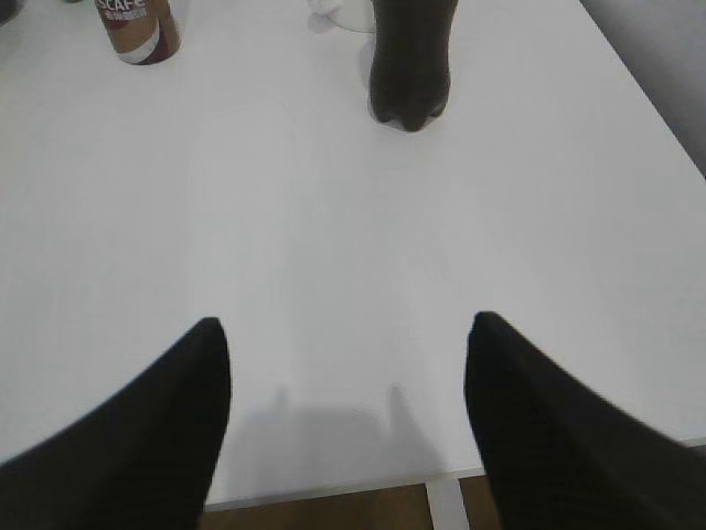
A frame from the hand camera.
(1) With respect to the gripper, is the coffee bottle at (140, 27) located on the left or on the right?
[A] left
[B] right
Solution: A
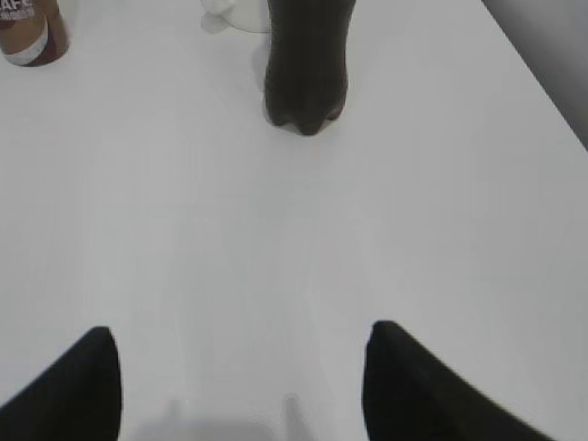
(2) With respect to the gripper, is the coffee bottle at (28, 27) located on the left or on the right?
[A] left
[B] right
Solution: A
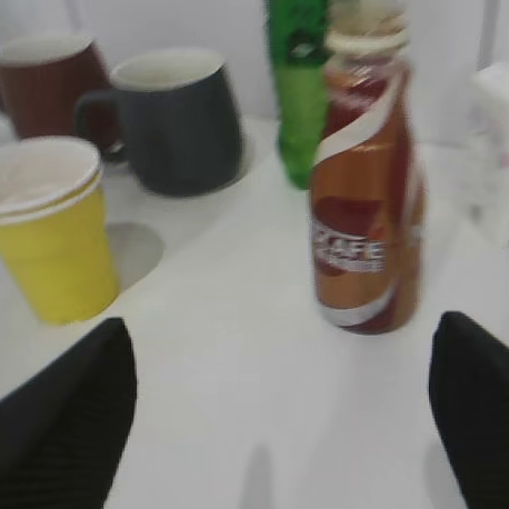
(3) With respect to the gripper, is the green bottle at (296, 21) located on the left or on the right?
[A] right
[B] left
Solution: A
